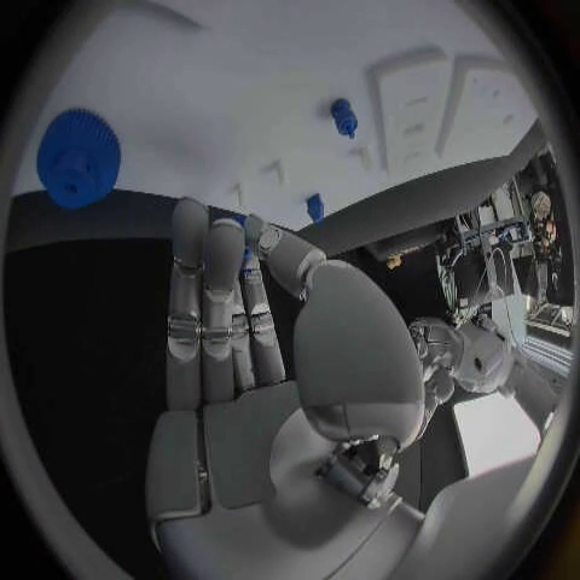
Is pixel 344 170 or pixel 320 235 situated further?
pixel 320 235

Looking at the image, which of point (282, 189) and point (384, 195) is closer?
point (282, 189)

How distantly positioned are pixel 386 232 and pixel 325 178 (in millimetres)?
399

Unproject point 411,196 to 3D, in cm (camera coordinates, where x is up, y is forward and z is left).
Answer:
(13.2, 21.6, -22.2)

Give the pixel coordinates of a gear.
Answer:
(77, 158)

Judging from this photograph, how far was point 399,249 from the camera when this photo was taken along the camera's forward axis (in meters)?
1.057

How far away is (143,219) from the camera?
0.129 m

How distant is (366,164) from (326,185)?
52mm

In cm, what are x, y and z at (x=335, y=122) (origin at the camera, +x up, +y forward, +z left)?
(8.5, 7.9, -3.2)

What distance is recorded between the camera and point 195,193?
123 mm

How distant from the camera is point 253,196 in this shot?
6.08 inches

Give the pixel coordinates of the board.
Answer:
(242, 109)

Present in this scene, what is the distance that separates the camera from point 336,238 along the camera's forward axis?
0.411m

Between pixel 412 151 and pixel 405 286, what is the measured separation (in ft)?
8.318

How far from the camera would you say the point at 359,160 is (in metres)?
0.127

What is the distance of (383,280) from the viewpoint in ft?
7.108

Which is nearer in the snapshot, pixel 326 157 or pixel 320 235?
pixel 326 157

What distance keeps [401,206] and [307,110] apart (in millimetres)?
282

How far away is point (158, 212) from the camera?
0.132 metres
